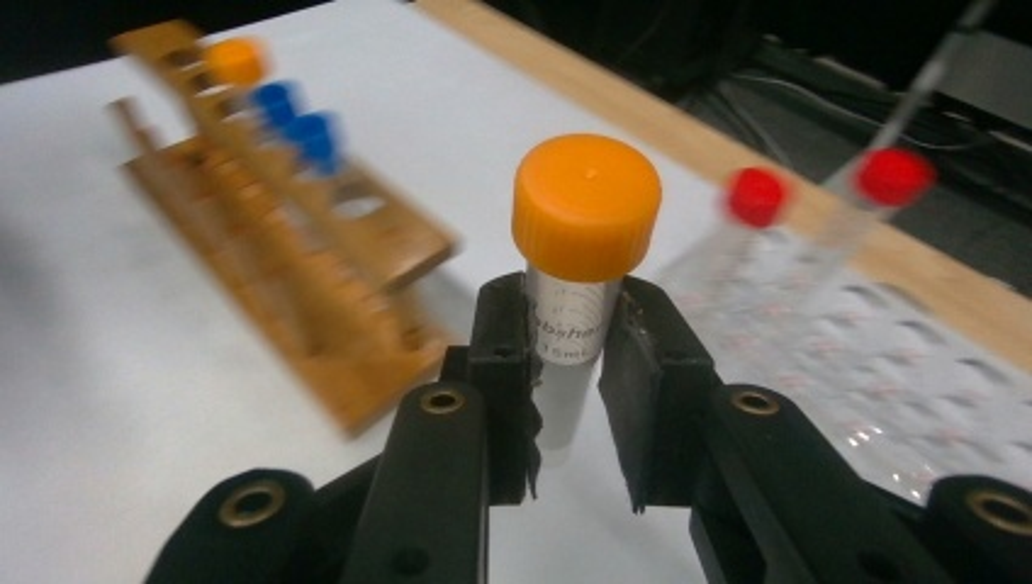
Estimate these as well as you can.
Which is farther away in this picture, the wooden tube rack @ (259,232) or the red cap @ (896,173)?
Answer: wooden tube rack
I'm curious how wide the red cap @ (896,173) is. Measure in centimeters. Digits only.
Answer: 2.2
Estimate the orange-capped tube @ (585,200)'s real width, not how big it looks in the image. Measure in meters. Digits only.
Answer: 0.015
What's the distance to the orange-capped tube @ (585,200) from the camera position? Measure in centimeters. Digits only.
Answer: 5.9
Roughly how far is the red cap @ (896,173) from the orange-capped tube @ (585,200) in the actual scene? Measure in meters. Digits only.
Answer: 0.182
